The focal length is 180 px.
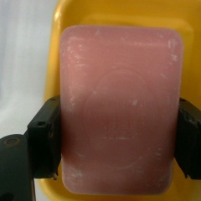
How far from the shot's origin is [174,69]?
0.068 m

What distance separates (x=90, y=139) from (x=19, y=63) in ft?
0.336

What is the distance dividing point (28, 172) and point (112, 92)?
0.038 metres

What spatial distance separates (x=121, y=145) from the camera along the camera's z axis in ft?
0.235

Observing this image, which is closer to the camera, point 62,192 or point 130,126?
point 130,126

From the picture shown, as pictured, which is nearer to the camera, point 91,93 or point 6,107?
point 91,93

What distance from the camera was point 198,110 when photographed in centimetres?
7.9

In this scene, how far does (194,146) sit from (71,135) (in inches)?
1.82

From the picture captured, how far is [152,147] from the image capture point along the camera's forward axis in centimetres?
7.2

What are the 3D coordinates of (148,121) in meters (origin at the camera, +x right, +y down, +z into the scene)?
(0.018, 0.008, 0.070)

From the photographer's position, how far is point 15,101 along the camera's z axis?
5.63 inches

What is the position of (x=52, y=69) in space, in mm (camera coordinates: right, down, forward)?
(-27, -18, 103)

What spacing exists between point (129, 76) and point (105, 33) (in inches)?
0.70

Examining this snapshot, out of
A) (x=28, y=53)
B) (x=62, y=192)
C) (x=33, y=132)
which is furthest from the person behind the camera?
(x=28, y=53)

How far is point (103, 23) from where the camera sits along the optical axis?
11.7cm

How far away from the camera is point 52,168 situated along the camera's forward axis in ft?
0.226

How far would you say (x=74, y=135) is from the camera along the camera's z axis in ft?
0.238
